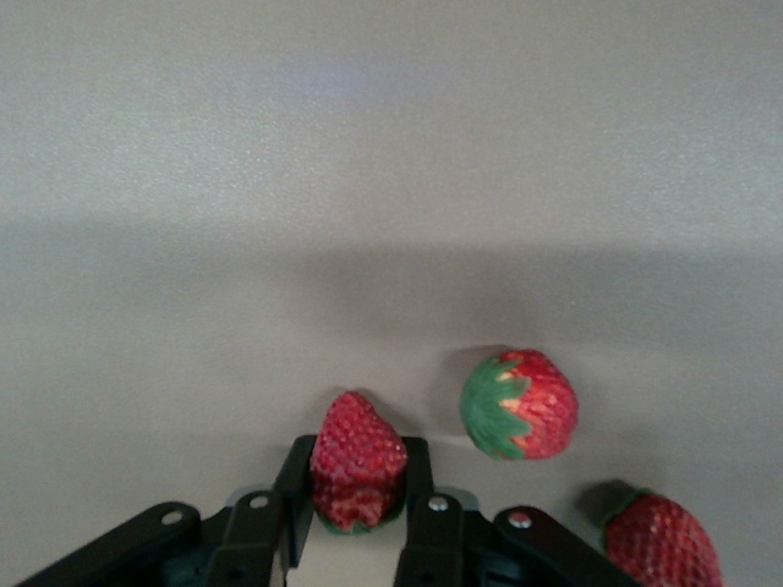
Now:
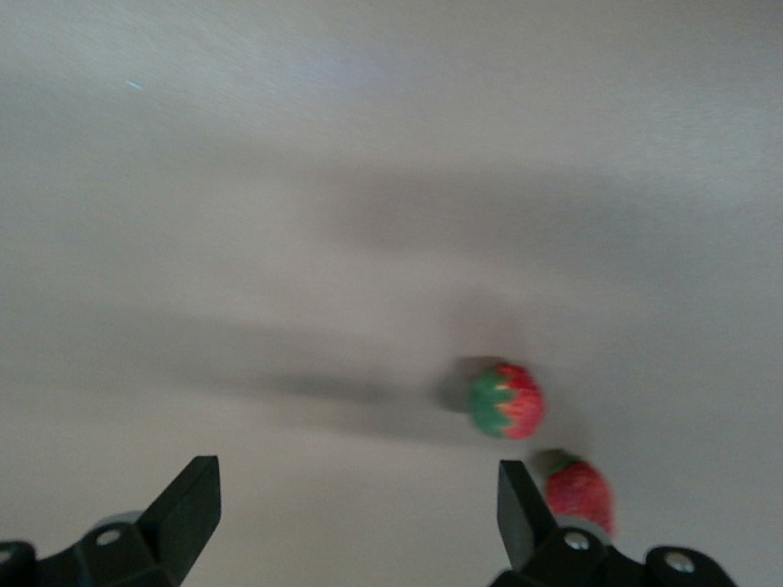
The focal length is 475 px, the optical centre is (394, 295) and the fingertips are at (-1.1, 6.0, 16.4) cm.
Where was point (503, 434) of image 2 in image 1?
[518, 452]
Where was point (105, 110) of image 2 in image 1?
out of view
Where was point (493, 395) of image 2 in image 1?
[495, 389]
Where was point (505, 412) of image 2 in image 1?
[516, 413]
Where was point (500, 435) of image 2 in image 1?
[514, 455]
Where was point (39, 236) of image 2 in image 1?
out of view
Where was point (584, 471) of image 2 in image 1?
[659, 508]
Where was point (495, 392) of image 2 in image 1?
[498, 383]
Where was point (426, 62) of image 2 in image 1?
out of view
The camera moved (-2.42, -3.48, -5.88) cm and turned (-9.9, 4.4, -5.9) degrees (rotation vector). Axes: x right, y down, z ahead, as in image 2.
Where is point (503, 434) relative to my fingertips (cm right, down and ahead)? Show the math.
In image 1: (518, 452)
Lens distortion: small
Corrected for the turn = (518, 452) rotated by (9.9, -4.4, 5.9) degrees = (464, 373)
Disparity in y = 373 - 434 = -61 px
Pixels from centre = 373 - 295 = 78 px
Depth = (focal length * move down - pixels from centre * move ahead) / disparity = (475 * (-3.48) - 78 * (-5.88)) / (-61) = (-1653 - (-458.64)) / (-61) = -1194.36 / (-61) = 19.6 cm
Right of the camera = (x - centre x) * depth / focal length = (503 - 394) * 19.6 / 475 = 4.5 cm
Down from the camera = (y - centre y) * depth / focal length = (434 - 295) * 19.6 / 475 = 5.7 cm
From the fingertips = (right, down, depth) - fingertips = (4.5, 5.7, 19.6) - (-1.1, 6.0, 16.4) = (5.6, -0.3, 3.2) cm
Is that point where the fingertips would close? no
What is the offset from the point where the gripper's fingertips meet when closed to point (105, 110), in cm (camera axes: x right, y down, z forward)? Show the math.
In image 1: out of view, so can't triangulate
Depth by eye ~ 17.4 cm
Right of the camera ~ -10.7 cm
Down from the camera ~ -6.9 cm
From the fingertips = (right, down, depth) - fingertips = (-10.7, -6.9, 17.4) - (-1.1, 6.0, 16.4) = (-9.6, -12.9, 1.0) cm
Is that point where the fingertips would close? no
